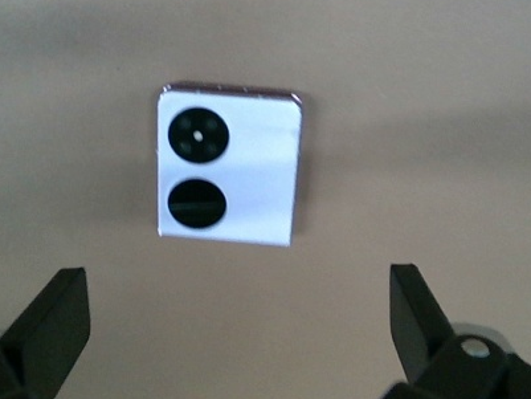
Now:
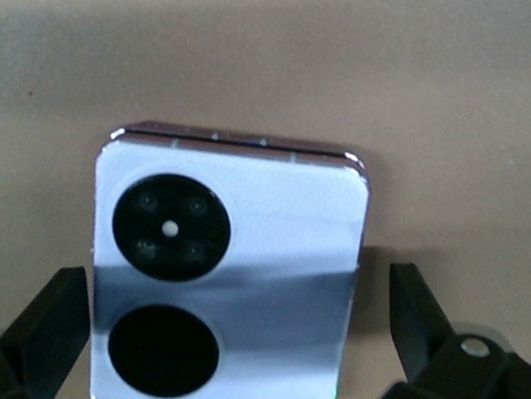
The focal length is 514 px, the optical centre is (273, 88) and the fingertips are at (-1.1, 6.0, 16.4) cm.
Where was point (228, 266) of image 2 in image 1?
[228, 155]
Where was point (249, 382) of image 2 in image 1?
[243, 221]
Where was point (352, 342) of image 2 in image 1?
[301, 202]
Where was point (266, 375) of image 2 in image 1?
[252, 218]
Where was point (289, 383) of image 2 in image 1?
[264, 223]
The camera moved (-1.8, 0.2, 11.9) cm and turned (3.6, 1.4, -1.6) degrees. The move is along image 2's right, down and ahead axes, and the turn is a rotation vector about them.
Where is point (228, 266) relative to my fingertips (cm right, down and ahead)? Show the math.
In image 1: (228, 155)
Lens distortion: small
With the camera's turn undone = (228, 155) rotated by (-3.6, -1.4, 1.6) degrees = (212, 187)
Disparity in y = 187 - 266 = -79 px
Pixels from centre = 187 - 88 = 99 px
Depth = (focal length * move down - pixels from centre * move ahead) / disparity = (514 * 0.2 - 99 * 11.9) / (-79) = (102.8 - 1178.1) / (-79) = -1075.3 / (-79) = 13.6 cm
Right of the camera = (x - centre x) * depth / focal length = (228 - 273) * 13.6 / 514 = -1.2 cm
Down from the camera = (y - centre y) * depth / focal length = (266 - 88) * 13.6 / 514 = 4.7 cm
Offset = (right, down, depth) - fingertips = (-1.2, 4.7, 13.6) - (-1.1, 6.0, 16.4) = (-0.1, -1.3, -2.8) cm
Between the fingers? maybe
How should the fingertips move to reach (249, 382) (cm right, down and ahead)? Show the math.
In image 1: (243, 221)
Lens distortion: small
With the camera's turn undone = (243, 221) rotated by (-3.6, -1.4, 1.6) degrees = (225, 255)
Disparity in y = 255 - 382 = -127 px
Pixels from centre = 255 - 88 = 167 px
Depth = (focal length * move down - pixels from centre * move ahead) / disparity = (514 * 0.2 - 167 * 11.9) / (-127) = (102.8 - 1987.3) / (-127) = -1884.5 / (-127) = 14.8 cm
Right of the camera = (x - centre x) * depth / focal length = (249 - 273) * 14.8 / 514 = -0.7 cm
Down from the camera = (y - centre y) * depth / focal length = (382 - 88) * 14.8 / 514 = 8.5 cm
Offset = (right, down, depth) - fingertips = (-0.7, 8.5, 14.8) - (-1.1, 6.0, 16.4) = (0.4, 2.5, -1.6) cm
Between the fingers? no
